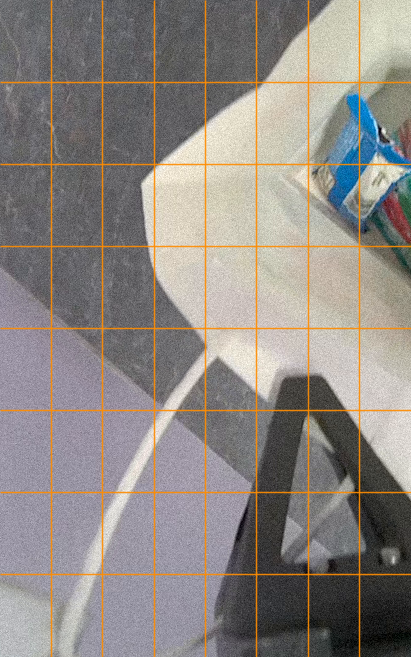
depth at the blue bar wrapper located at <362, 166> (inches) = 13.7
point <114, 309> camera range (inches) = 26.5
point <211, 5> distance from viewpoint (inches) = 17.7
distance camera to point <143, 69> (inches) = 20.1
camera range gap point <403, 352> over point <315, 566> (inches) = 3.5
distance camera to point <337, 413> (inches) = 8.5
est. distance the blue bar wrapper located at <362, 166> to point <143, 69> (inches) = 10.2
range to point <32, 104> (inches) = 23.5
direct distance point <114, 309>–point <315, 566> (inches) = 20.2
